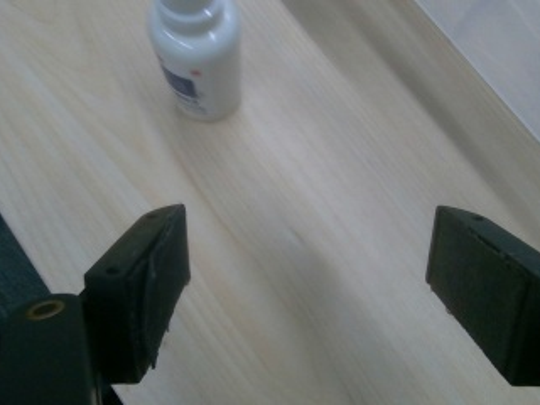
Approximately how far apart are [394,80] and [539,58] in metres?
0.079

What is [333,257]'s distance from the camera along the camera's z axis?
6.18 inches

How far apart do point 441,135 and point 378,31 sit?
0.060 meters

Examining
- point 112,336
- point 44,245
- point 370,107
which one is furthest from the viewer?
point 370,107

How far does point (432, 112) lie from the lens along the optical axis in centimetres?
17.4

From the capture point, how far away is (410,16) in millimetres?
182

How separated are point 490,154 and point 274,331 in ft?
0.426

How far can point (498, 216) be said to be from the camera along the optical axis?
16.7 cm

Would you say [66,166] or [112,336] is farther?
[66,166]

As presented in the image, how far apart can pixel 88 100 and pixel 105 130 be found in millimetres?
16

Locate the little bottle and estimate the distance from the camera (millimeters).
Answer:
[196,54], 116 millimeters

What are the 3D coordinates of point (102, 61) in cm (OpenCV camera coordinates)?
(-7.6, -6.4, 16.6)

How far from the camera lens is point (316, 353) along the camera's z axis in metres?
0.150

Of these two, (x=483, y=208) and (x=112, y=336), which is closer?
(x=112, y=336)

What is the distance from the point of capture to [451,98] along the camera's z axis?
0.176 m

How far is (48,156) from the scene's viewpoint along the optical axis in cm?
15.6

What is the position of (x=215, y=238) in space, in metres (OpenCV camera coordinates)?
(-0.023, 0.015, 0.154)

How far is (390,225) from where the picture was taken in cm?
16.2
